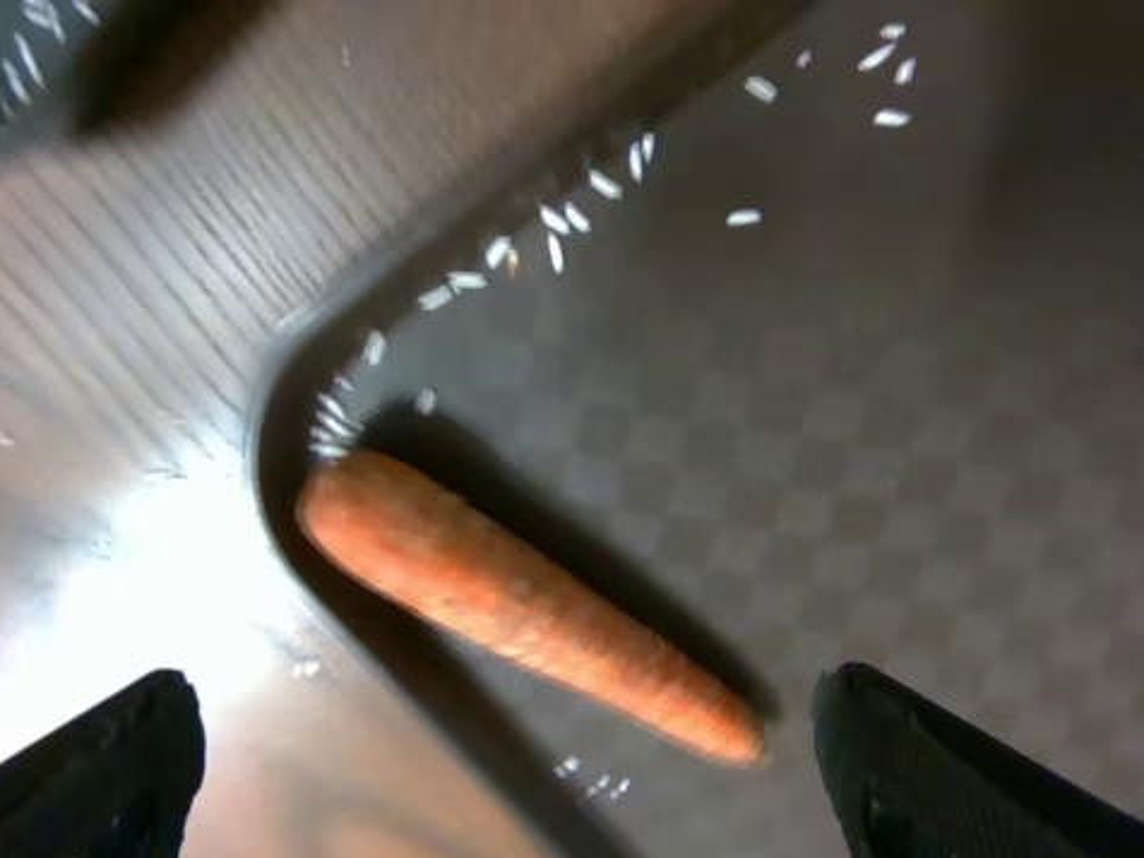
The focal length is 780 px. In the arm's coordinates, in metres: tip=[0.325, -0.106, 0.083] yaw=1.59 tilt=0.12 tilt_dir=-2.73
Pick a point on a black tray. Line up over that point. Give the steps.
Black tray: at (866, 424)
Spot straight below the gripper: (515, 443)
Offset right in the image ≈ 0.078 m
Offset up in the image ≈ 0.008 m
Image right, in the arm's axes = (cos(yaw), sin(yaw)) = (cos(1.59), sin(1.59)) = (-0.019, 1.000)
Image up, in the arm's axes = (-sin(yaw), cos(yaw)) = (-1.000, -0.019)
Move = offset right × image right + offset up × image up = 0.078 × (-0.019, 1.000) + 0.008 × (-1.000, -0.019) = (-0.009, 0.078) m
New position = tip + move = (0.325, -0.106) + (-0.009, 0.078) = (0.316, -0.028) m
Distance to move = √((-0.009)² + 0.078²) = 0.079 m
Lined up to begin with (within 0.02 m)? 0.079 ≥ 0.02, so no
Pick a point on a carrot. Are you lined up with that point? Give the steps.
Carrot: at (402, 532)
Spot straight below the gripper: (515, 443)
Offset right in the image ≈ -0.024 m
Offset up in the image ≈ -0.015 m
Image right, in the arm's axes = (cos(yaw), sin(yaw)) = (cos(1.59), sin(1.59)) = (-0.019, 1.000)
Image up, in the arm's axes = (-sin(yaw), cos(yaw)) = (-1.000, -0.019)
Move = offset right × image right + offset up × image up = -0.024 × (-0.019, 1.000) + (-0.015) × (-1.000, -0.019) = (0.015, -0.024) m
New position = tip + move = (0.325, -0.106) + (0.015, -0.024) = (0.340, -0.130) m
Distance to move = √(0.015² + (-0.024)²) = 0.028 m
Lined up (within 0.02 m)? 0.028 ≥ 0.02, so no
